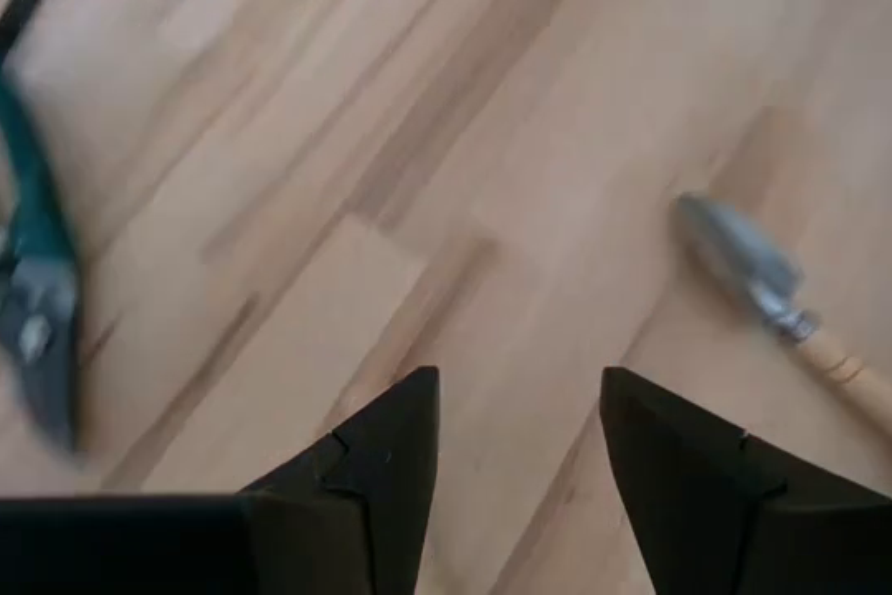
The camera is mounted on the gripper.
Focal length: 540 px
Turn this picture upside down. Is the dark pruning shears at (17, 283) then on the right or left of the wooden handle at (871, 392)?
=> right
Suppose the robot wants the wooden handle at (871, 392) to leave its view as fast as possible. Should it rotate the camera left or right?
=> left
